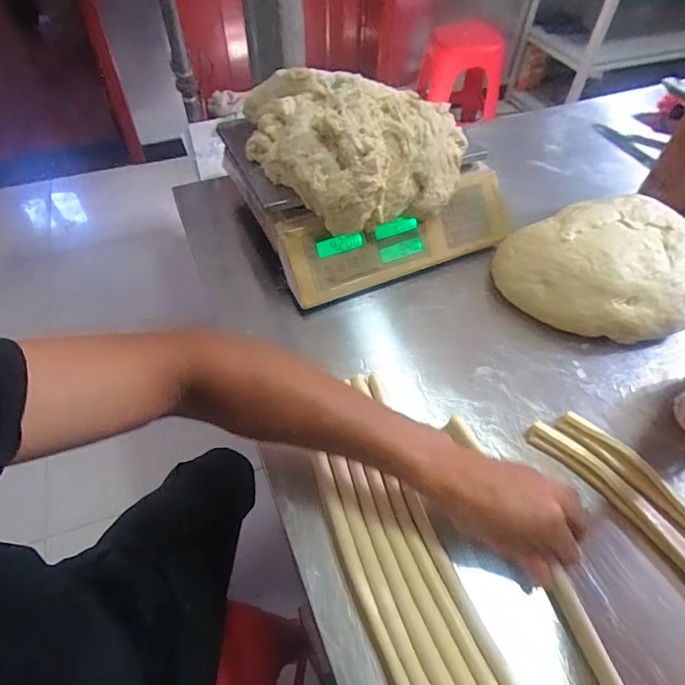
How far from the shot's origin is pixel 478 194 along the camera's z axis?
682mm

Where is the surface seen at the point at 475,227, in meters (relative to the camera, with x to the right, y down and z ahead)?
(0.196, -0.170, 0.690)

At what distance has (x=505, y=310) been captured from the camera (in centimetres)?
63.6

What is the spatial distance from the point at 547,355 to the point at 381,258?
0.820ft

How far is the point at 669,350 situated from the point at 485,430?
0.937 feet

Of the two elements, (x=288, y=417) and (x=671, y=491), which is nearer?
(x=288, y=417)

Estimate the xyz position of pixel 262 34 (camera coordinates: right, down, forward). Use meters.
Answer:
(-0.136, -0.517, 0.790)

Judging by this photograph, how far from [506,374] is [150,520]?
1.792 feet

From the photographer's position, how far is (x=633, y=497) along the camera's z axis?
1.504 feet

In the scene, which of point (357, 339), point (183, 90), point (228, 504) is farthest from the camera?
point (183, 90)

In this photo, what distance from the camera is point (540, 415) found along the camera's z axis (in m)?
0.531

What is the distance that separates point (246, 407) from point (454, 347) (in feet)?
1.024

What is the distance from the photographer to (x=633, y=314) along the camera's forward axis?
0.567 metres

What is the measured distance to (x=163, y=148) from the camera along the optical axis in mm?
2319

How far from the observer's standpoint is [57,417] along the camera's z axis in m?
0.278

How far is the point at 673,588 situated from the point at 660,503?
0.251ft

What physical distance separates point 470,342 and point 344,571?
0.322 metres

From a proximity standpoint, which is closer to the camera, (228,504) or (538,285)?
(538,285)

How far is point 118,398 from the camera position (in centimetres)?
31.4

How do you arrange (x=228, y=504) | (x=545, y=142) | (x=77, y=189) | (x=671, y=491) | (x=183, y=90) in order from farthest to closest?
1. (x=77, y=189)
2. (x=183, y=90)
3. (x=545, y=142)
4. (x=228, y=504)
5. (x=671, y=491)

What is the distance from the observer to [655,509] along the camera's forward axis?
451mm

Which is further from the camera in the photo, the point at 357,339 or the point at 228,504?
the point at 228,504

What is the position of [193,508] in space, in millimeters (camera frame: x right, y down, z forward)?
(-241, 267, 715)
